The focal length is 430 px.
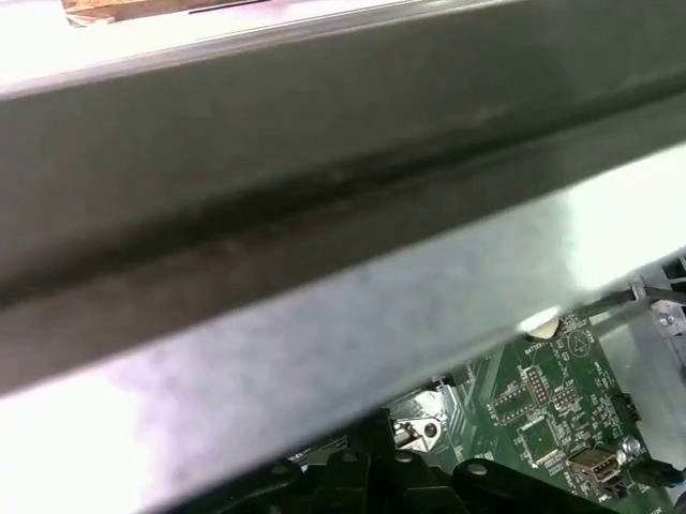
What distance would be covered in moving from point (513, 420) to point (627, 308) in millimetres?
101

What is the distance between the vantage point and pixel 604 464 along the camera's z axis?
17.5 cm

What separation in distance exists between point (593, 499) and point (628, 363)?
0.242 feet

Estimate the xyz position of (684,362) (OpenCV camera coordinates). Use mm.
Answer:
(186, 54, 227)

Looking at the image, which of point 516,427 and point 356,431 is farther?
point 516,427

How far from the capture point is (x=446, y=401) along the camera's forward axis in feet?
0.583

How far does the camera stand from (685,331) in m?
0.228

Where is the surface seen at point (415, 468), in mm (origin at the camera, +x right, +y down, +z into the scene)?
(17, 48, 99)

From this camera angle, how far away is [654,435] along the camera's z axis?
214 millimetres

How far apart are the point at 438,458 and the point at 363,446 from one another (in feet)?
0.231

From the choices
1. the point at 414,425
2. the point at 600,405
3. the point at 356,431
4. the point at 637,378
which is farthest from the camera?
the point at 637,378

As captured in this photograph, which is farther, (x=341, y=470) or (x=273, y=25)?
(x=273, y=25)

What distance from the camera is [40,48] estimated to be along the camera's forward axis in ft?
0.610

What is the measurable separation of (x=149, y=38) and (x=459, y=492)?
223 millimetres

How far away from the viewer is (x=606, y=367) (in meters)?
0.200

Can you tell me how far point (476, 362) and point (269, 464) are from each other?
111 mm

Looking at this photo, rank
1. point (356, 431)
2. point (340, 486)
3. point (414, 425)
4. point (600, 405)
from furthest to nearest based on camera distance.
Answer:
1. point (600, 405)
2. point (414, 425)
3. point (356, 431)
4. point (340, 486)

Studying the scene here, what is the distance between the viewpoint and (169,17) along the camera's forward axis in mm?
203

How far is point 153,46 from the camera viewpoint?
0.198 meters

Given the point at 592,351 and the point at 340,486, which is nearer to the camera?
the point at 340,486

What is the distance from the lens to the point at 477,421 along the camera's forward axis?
0.588ft

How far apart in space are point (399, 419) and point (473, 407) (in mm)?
35

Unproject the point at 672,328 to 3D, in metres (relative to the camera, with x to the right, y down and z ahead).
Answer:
(0.180, 0.036, 0.228)
